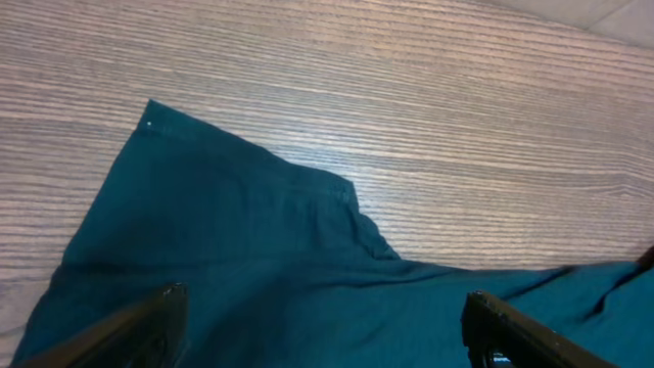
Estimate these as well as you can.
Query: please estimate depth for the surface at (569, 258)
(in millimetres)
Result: 286
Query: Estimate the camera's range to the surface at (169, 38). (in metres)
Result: 0.216
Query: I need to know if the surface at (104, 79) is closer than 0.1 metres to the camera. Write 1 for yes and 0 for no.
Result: 0
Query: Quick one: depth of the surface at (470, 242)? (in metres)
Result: 0.258
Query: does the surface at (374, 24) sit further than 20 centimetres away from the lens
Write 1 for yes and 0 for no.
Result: 1
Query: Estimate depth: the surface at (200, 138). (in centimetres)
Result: 21.0
